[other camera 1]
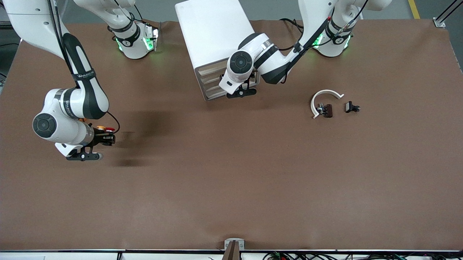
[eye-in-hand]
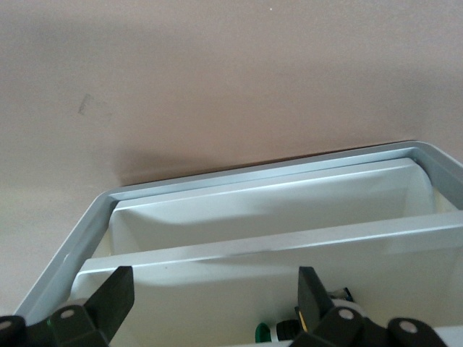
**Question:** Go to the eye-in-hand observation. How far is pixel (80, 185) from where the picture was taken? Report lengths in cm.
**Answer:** 26.3 cm

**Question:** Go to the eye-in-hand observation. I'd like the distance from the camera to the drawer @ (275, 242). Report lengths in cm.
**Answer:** 17.2 cm

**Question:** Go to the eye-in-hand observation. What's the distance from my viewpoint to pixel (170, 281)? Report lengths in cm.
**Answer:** 18.9 cm

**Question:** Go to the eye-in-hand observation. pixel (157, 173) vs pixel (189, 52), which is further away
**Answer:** pixel (157, 173)

